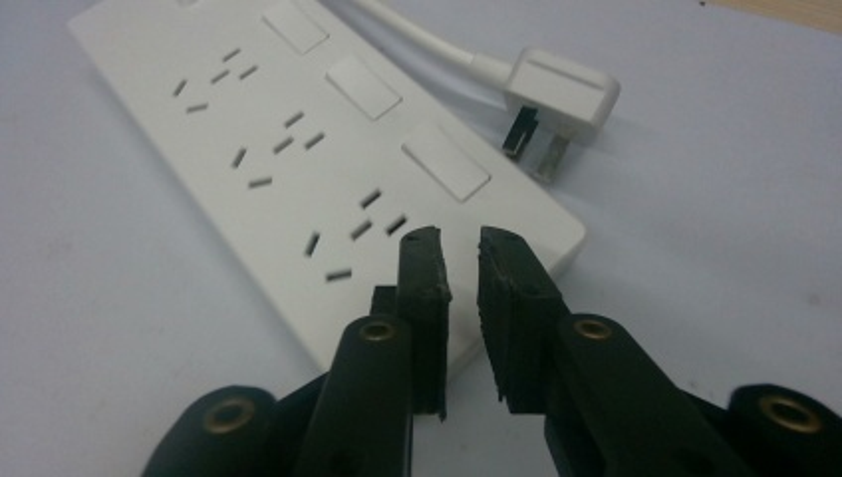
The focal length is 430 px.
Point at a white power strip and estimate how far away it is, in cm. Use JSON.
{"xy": [326, 161], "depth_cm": 14.4}
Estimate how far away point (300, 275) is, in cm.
12.7
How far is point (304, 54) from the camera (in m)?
0.165
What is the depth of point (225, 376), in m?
0.142
